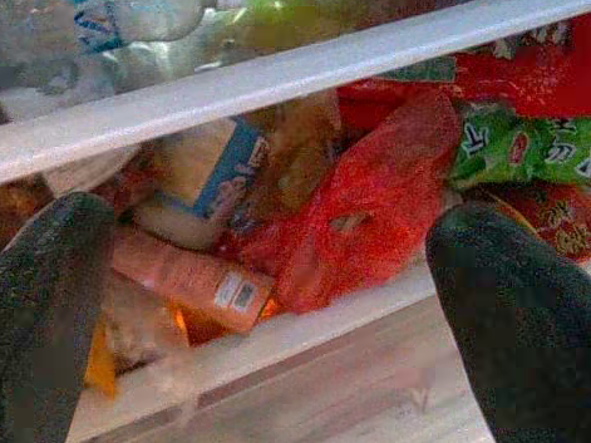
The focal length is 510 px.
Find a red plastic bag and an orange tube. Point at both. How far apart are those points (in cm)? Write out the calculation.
Red plastic bag: pixel (360, 207), depth ≈ 36.0 cm
Orange tube: pixel (191, 276), depth ≈ 36.3 cm
Gap across the image ≈ 12.9 cm
Depth gap = 36.3 − 36.0 = 0.3 cm
Distance = √(gap across the image² + depth gap²) = √(12.9² + 0.3²) = 12.9 cm
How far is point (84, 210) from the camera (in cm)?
9.1
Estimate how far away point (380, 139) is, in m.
0.360
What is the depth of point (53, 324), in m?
0.069
